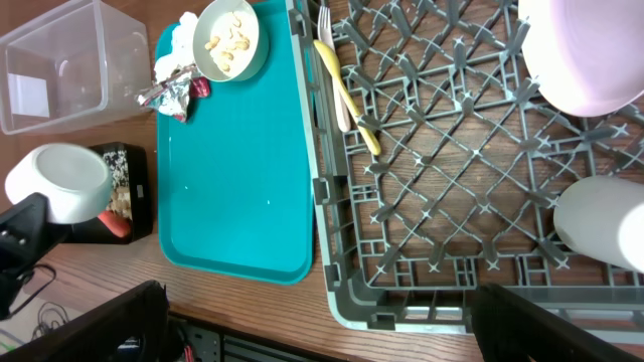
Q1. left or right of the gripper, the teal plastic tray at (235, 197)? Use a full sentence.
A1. With respect to the fingers, the teal plastic tray at (235, 197) is located on the left.

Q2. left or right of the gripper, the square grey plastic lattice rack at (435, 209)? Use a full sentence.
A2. With respect to the fingers, the square grey plastic lattice rack at (435, 209) is located on the right.

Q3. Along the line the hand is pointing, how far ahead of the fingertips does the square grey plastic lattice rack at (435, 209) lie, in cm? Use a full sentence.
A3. In the pointing direction, the distance still to close between the jaws and the square grey plastic lattice rack at (435, 209) is 27.1 centimeters.

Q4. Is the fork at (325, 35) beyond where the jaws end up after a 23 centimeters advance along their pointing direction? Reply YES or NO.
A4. YES

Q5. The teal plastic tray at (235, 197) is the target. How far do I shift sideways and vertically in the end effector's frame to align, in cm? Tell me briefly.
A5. The gripper should go 13.5 centimeters left and 17.2 centimeters down.

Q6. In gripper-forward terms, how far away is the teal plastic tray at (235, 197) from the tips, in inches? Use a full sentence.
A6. Projected onto the approach axis, the distance from the fingertips to the teal plastic tray at (235, 197) comes to 15.4 inches.

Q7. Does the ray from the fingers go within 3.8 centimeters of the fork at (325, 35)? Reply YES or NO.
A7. NO

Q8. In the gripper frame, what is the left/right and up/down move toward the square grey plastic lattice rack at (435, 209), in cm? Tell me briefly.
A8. It's 13.7 centimeters right and 12.4 centimeters down.

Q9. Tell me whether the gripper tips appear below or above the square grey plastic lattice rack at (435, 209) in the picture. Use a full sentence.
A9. The gripper tips appear below the square grey plastic lattice rack at (435, 209) in the picture.

